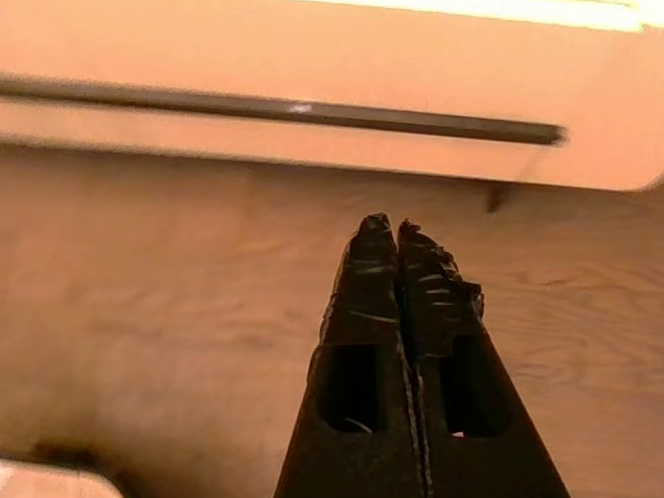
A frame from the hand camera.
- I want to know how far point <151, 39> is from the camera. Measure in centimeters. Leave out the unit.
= 52.5
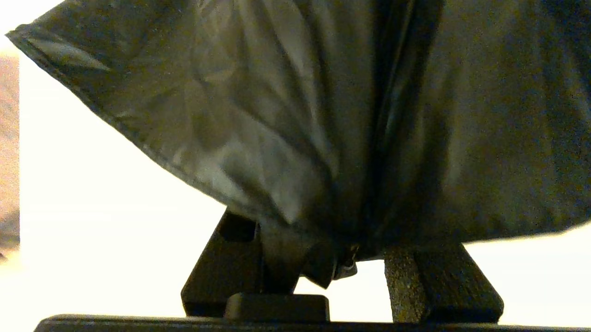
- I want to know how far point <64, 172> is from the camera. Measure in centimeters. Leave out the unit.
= 25.3
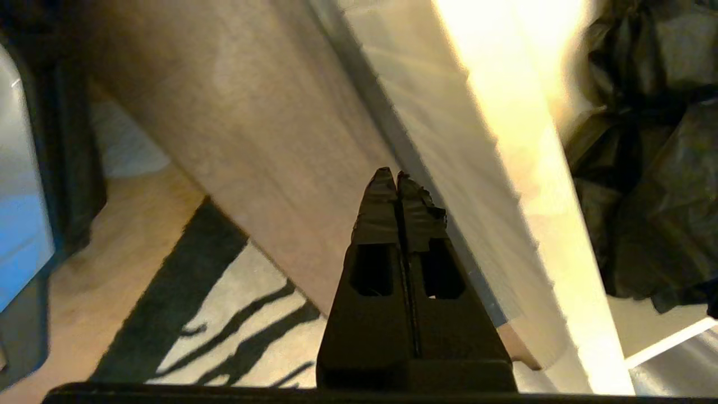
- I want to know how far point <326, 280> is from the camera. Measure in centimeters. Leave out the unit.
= 61.3
